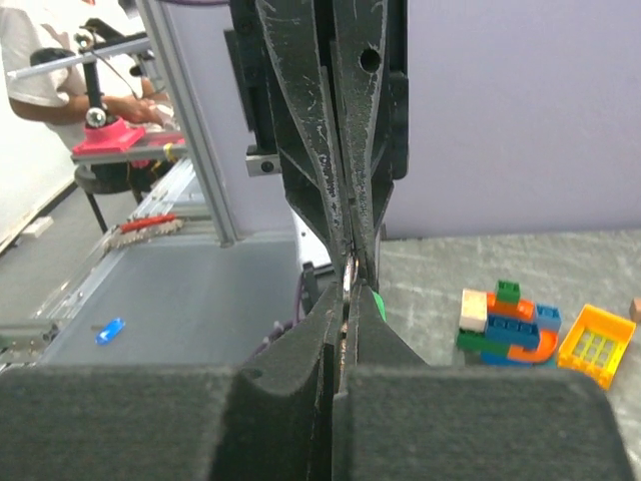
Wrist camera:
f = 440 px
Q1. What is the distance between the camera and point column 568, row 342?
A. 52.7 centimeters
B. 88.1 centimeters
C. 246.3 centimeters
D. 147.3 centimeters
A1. A

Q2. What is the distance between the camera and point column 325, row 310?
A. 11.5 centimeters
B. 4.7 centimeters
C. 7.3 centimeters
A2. A

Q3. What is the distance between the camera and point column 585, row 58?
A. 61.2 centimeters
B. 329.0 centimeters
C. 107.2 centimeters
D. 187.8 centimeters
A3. A

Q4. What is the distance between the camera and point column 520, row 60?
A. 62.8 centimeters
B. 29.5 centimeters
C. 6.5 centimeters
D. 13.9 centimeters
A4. A

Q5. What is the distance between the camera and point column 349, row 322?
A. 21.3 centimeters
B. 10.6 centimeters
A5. B

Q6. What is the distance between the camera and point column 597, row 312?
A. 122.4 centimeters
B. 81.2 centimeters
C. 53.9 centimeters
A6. C

